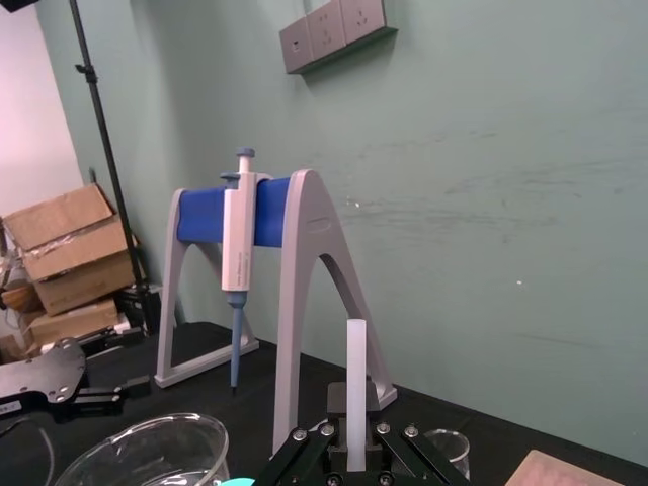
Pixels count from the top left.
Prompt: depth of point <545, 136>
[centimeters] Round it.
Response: About 55 centimeters.

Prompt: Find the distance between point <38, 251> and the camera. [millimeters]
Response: About 1493 millimeters.

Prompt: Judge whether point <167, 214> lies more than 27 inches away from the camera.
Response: yes

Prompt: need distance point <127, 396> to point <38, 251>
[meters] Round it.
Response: ~1.47 meters

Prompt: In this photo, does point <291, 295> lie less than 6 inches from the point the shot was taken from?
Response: no

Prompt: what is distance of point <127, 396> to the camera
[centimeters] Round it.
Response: That's 35 centimeters.

